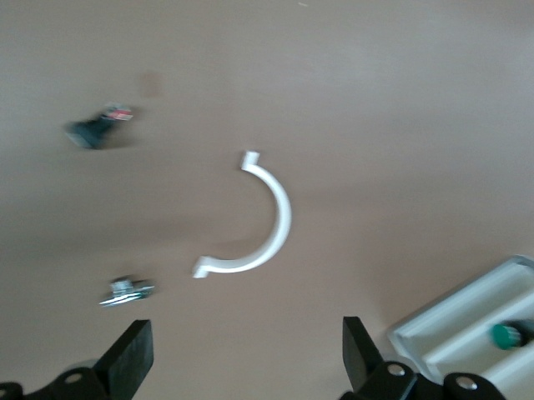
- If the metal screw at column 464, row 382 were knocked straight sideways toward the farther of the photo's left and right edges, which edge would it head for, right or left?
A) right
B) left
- B
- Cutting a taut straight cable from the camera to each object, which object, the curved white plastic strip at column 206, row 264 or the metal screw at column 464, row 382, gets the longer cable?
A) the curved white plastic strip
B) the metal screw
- A
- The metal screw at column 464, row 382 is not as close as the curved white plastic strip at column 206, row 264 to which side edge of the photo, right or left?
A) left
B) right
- A
